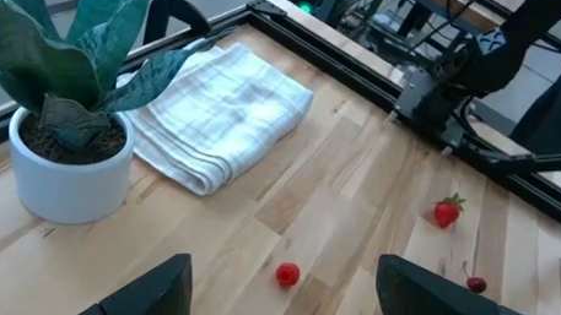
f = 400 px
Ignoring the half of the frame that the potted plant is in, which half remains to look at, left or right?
Right
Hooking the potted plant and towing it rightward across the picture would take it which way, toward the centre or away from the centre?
Toward the centre
